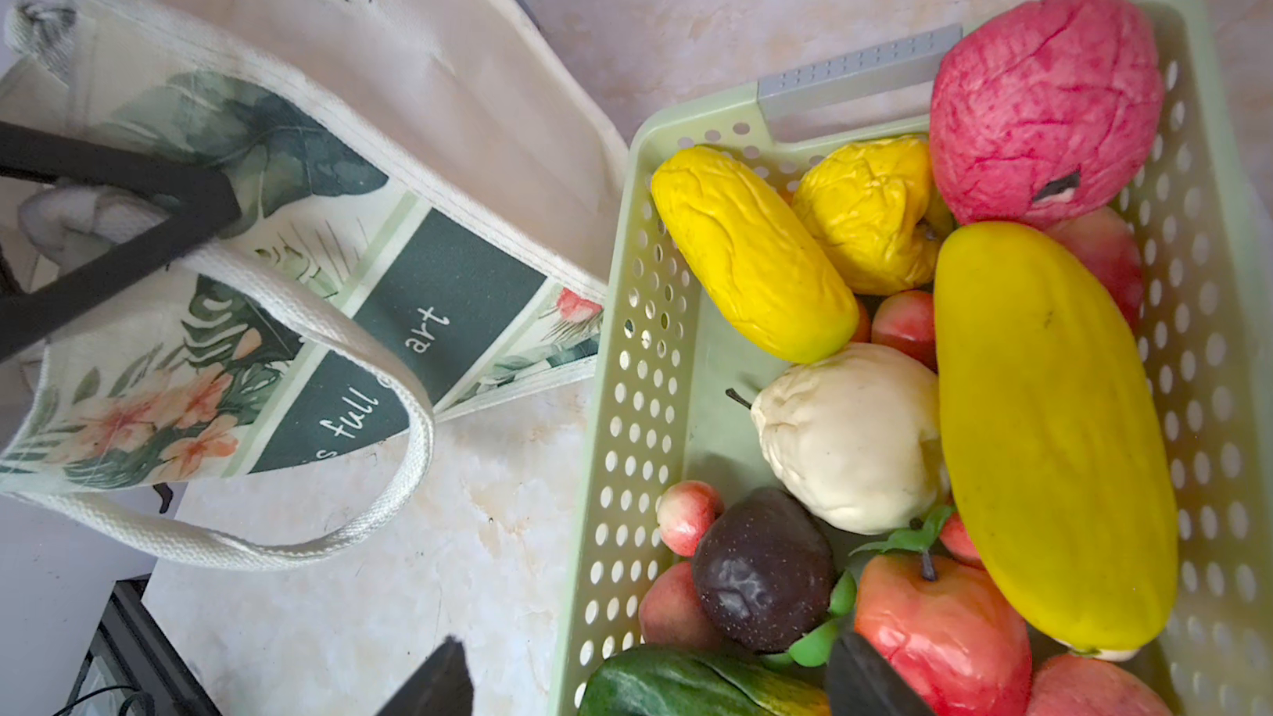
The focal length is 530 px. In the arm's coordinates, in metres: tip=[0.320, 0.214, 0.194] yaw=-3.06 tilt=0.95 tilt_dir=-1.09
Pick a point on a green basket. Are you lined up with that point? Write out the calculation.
Green basket: pixel (1235, 659)
Going straight down, the gripper lands at: (805, 622)
Offset right in the image ≈ 0.114 m
Offset up in the image ≈ -0.005 m
Image right, in the arm's axes = (cos(yaw), sin(yaw)) = (cos(-3.06), sin(-3.06)) = (-0.997, -0.082)
Image up, in the arm's axes = (-sin(yaw), cos(yaw)) = (0.082, -0.997)
Move = offset right · image right + offset up · image up = 0.114 · (-0.997, -0.082) + (-0.005) · (0.082, -0.997) = (-0.114, -0.004) m
Goal = tip + move = (0.320, 0.214) + (-0.114, -0.004) = (0.206, 0.210) m
Distance to move = √((-0.114)² + (-0.004)²) = 0.114 m
Lined up (within 0.02 m)? 0.114 ≥ 0.02, so no
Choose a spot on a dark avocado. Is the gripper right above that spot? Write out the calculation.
Dark avocado: pixel (760, 568)
Going straight down, the gripper lands at: (805, 622)
Offset right in the image ≈ -0.013 m
Offset up in the image ≈ 0.018 m
Image right, in the arm's axes = (cos(yaw), sin(yaw)) = (cos(-3.06), sin(-3.06)) = (-0.997, -0.082)
Image up, in the arm's axes = (-sin(yaw), cos(yaw)) = (0.082, -0.997)
Move = offset right · image right + offset up · image up = -0.013 · (-0.997, -0.082) + 0.018 · (0.082, -0.997) = (0.014, -0.017) m
Goal = tip + move = (0.320, 0.214) + (0.014, -0.017) = (0.334, 0.197) m
Distance to move = √(0.014² + (-0.017)²) = 0.022 m
Lined up (within 0.02 m)? 0.022 ≥ 0.02, so no
